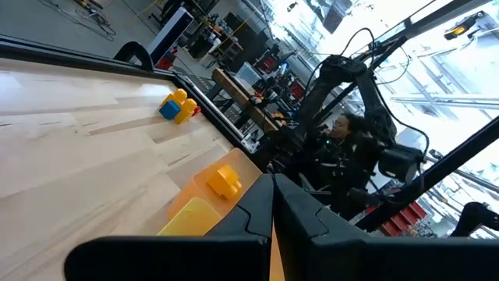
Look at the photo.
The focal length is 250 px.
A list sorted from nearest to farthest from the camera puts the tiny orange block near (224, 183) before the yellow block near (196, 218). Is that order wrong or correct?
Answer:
Wrong.
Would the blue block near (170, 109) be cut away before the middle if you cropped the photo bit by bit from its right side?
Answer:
No.
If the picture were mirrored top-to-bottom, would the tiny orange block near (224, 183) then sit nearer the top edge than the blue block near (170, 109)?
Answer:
Yes.
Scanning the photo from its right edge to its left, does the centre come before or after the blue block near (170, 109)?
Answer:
Before.
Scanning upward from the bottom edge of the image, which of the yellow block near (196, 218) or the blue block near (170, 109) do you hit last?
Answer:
The blue block.
